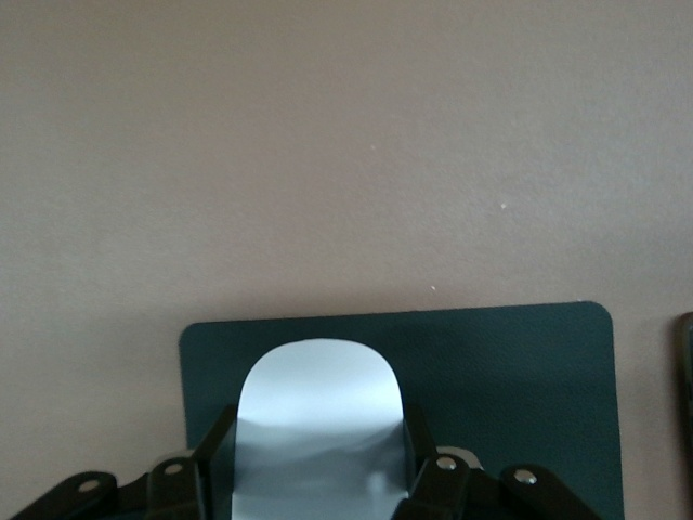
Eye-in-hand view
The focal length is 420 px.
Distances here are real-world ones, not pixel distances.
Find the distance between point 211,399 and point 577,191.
8.0in
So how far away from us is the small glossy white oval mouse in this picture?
5.7in
